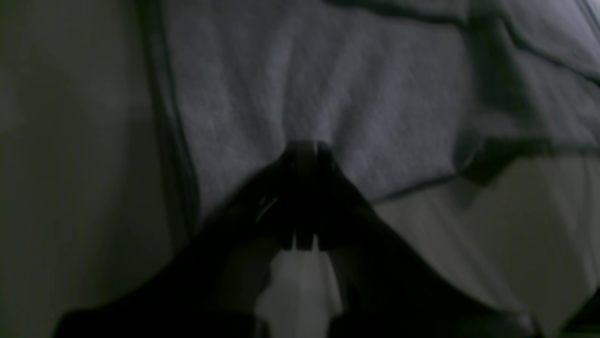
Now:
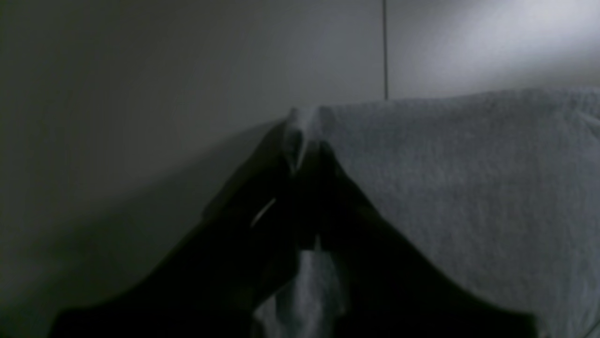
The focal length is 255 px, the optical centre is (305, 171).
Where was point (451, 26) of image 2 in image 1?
out of view
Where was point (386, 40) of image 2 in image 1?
out of view
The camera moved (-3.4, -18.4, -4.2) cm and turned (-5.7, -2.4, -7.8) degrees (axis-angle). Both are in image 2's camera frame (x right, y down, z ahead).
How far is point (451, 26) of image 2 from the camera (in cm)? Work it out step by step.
Match in image 1: out of view, so can't triangulate
Estimated depth ≈ 13.1 cm
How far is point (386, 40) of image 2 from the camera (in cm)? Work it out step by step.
Match in image 1: out of view, so can't triangulate
Estimated depth ≈ 12.0 cm
